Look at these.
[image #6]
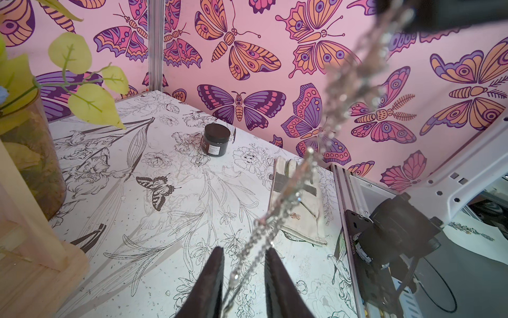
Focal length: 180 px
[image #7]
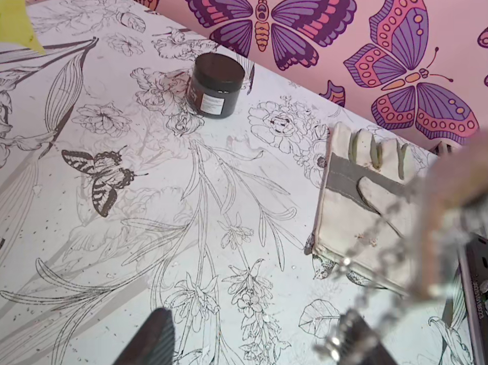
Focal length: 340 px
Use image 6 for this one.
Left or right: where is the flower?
Left
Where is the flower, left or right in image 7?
Left
